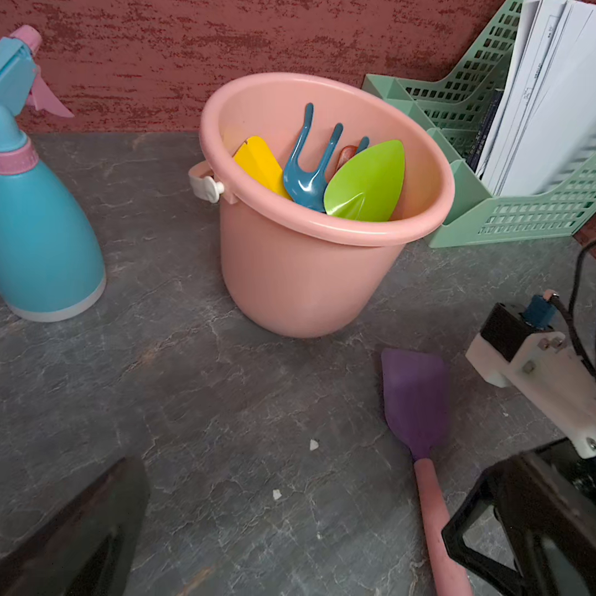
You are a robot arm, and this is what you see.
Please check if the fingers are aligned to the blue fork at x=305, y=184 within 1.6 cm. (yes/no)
no

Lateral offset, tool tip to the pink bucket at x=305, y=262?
left 1.5 cm

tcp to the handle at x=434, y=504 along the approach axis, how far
about 12.8 cm

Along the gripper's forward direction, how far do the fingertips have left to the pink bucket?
about 19.4 cm

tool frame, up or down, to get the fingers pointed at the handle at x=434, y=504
down

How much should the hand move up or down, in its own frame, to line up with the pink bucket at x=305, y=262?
down 4.3 cm

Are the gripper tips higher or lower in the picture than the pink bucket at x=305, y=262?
lower

